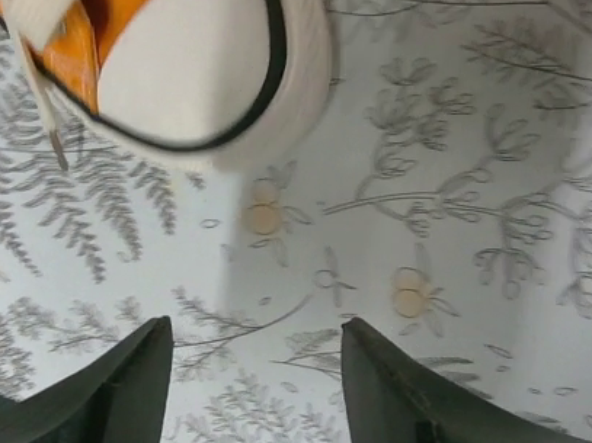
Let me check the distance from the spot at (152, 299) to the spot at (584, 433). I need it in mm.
157
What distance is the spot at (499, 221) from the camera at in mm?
184
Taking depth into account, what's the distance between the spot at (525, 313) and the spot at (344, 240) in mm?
63
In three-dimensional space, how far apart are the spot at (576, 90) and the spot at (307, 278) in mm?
101
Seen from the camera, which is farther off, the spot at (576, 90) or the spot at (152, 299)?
spot at (152, 299)
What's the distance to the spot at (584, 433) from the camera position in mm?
187
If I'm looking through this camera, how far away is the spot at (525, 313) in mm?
186
